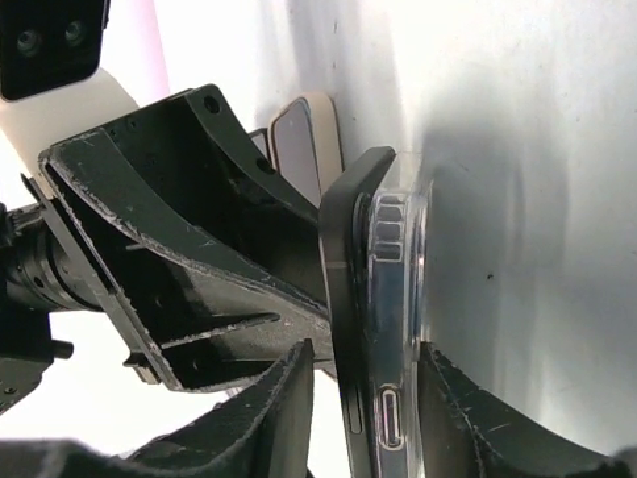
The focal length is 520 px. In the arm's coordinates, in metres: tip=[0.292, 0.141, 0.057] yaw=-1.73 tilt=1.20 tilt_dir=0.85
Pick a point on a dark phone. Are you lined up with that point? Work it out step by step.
Dark phone: at (344, 211)
Spot straight below the gripper: (484, 322)
Gap right in the image ≈ 0.007 m, after correcting for the viewing angle (in raw pixels, the point is left of the landing spot)
Gap up in the image ≈ 0.043 m
Image right, in the arm's axes = (cos(yaw), sin(yaw)) = (cos(-1.73), sin(-1.73)) = (-0.159, -0.987)
Image up, in the arm's axes = (-sin(yaw), cos(yaw)) = (0.987, -0.159)
Move = gap right × image right + gap up × image up = 0.007 × (-0.159, -0.987) + 0.043 × (0.987, -0.159) = (0.041, -0.014) m
New position = tip + move = (0.292, 0.141) + (0.041, -0.014) = (0.333, 0.127) m
Distance to move = √(0.041² + (-0.014)²) = 0.043 m
Lined up (within 0.02 m)? 0.043 ≥ 0.02, so no
